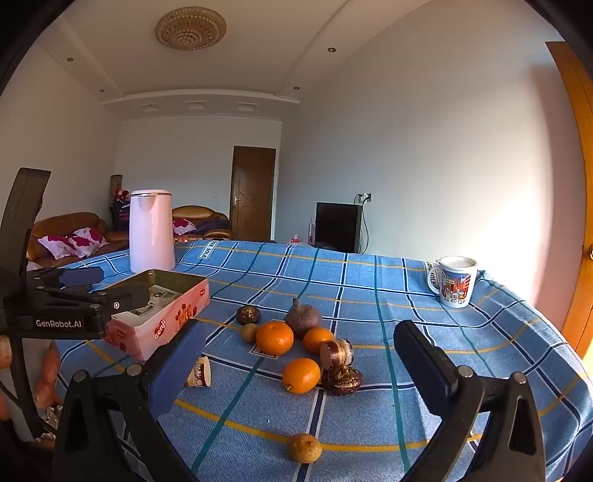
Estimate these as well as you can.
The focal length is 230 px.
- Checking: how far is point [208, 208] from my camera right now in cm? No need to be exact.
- 385 cm
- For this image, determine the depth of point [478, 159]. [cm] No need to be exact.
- 87 cm
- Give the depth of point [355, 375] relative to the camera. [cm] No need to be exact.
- 20 cm
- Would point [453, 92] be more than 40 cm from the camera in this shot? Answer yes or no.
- Yes
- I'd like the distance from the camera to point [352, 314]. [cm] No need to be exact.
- 38 cm
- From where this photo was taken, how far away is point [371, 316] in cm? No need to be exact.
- 37 cm
